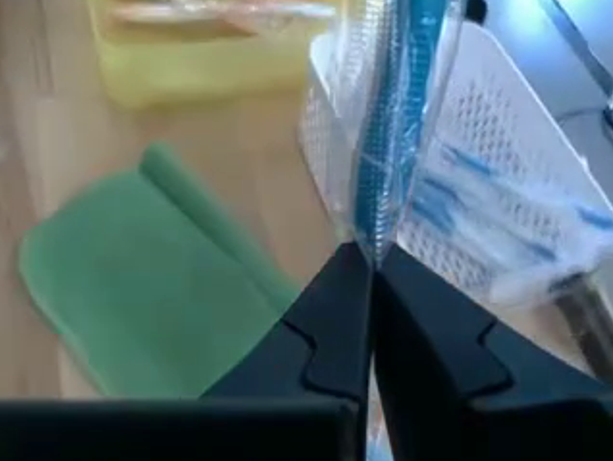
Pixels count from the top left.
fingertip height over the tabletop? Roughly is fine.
260 mm
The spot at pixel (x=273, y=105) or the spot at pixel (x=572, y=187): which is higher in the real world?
The spot at pixel (x=572, y=187)
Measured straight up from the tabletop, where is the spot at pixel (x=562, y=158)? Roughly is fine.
77 mm
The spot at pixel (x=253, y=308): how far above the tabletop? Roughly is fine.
16 mm
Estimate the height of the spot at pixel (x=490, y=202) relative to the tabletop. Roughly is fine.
43 mm
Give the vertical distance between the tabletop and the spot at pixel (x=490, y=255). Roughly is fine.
18 mm
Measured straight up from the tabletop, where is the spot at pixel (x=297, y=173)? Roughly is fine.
0 mm
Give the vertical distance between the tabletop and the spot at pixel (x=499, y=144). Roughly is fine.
38 mm
